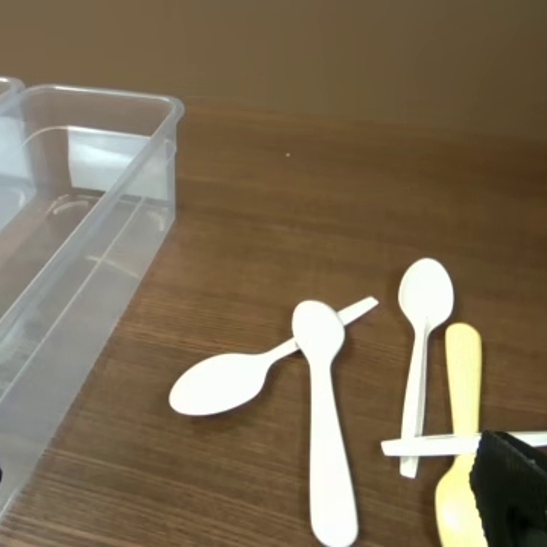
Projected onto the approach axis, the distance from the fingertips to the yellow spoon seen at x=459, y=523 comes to 9 cm.
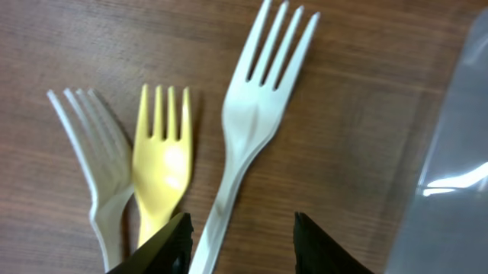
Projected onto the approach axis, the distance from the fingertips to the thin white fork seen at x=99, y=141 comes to 3 cm.
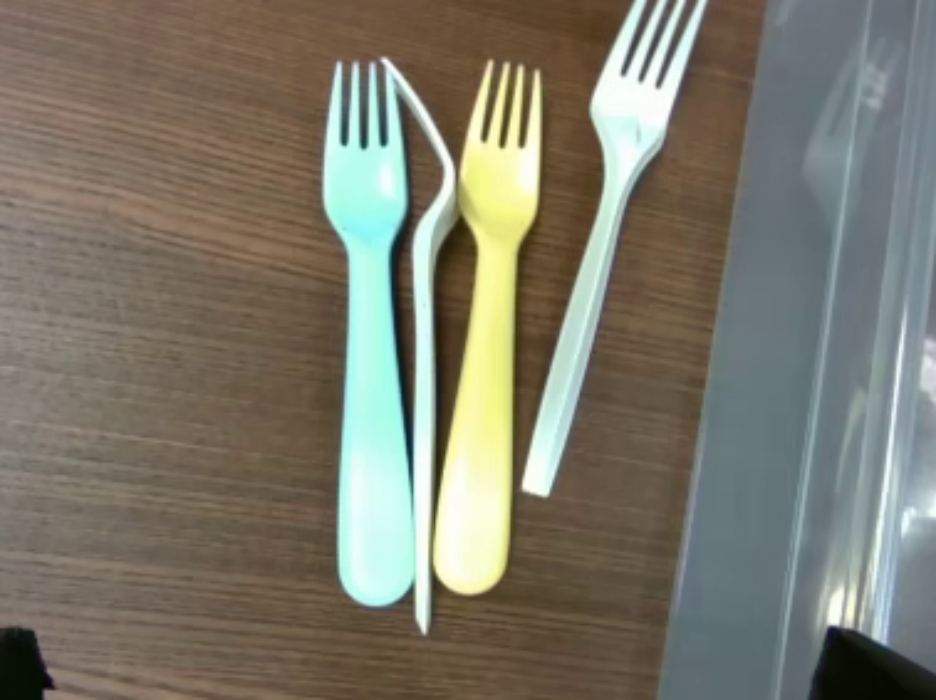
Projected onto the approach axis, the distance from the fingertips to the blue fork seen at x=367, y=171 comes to 17 cm.
